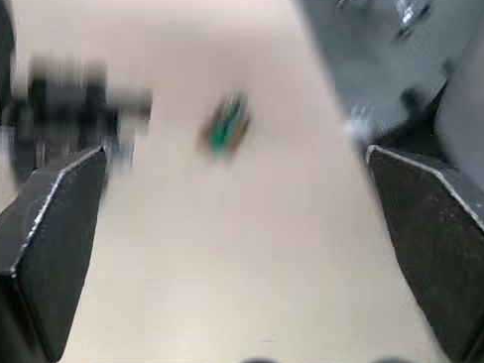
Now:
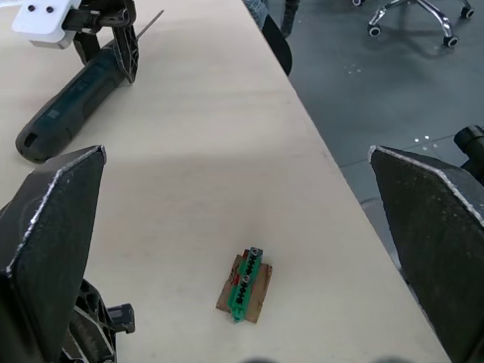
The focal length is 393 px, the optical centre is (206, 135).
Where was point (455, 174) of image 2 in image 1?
on the gripper
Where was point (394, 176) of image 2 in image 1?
on the gripper
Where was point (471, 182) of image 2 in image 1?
on the gripper
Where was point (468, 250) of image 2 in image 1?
on the gripper
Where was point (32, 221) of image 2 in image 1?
on the gripper
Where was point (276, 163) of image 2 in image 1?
[267, 44]
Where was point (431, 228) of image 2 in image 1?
on the gripper
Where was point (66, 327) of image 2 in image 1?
on the gripper
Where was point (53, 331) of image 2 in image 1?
on the gripper
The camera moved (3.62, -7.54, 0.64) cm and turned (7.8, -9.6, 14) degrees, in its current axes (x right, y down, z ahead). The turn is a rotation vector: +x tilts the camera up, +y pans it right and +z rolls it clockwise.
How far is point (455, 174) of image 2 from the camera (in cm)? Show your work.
In image 1: it moves with the camera, so can't triangulate
Estimated depth: about 7.3 cm
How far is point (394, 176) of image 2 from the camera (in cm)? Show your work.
In image 1: it moves with the camera, so can't triangulate
Estimated depth: about 8.9 cm
